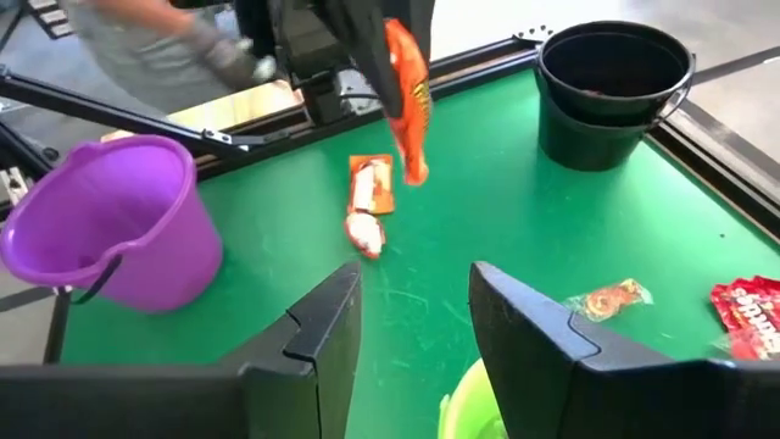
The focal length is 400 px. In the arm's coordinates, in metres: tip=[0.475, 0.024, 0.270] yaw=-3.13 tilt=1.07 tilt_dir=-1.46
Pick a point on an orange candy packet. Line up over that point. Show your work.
Orange candy packet: pixel (410, 126)
Spot straight below the gripper: (450, 420)
Offset right in the picture: about -0.005 m
Offset up in the picture: about 0.110 m
Picture right, in the arm's axes = (cos(yaw), sin(yaw)) = (cos(-3.13), sin(-3.13)) = (-1.000, -0.012)
Picture up, in the arm's axes = (-sin(yaw), cos(yaw)) = (0.012, -1.000)
Move = offset right * picture right + offset up * picture up = -0.005 * (-1.000, -0.012) + 0.110 * (0.012, -1.000) = (0.006, -0.110) m
Target = tip + move = (0.475, 0.024) + (0.006, -0.110) = (0.481, -0.086) m
Length of the move = sqrt(0.006^2 + (-0.110)^2) = 0.110 m
Lined up before moving (within 0.02 m)? 0.110 >= 0.02, so no
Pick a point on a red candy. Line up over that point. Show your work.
Red candy: pixel (746, 300)
Spot straight below the gripper: (450, 420)
Offset right in the picture: about 0.264 m
Offset up in the picture: about 0.111 m
Picture right, in the arm's axes = (cos(yaw), sin(yaw)) = (cos(-3.13), sin(-3.13)) = (-1.000, -0.012)
Picture up, in the arm's axes = (-sin(yaw), cos(yaw)) = (0.012, -1.000)
Move = offset right * picture right + offset up * picture up = 0.264 * (-1.000, -0.012) + 0.111 * (0.012, -1.000) = (-0.263, -0.114) m
Target = tip + move = (0.475, 0.024) + (-0.263, -0.114) = (0.212, -0.090) m
Length of the move = sqrt((-0.263)^2 + (-0.114)^2) = 0.287 m
Lined up before moving (within 0.02 m)? 0.287 >= 0.02, so no
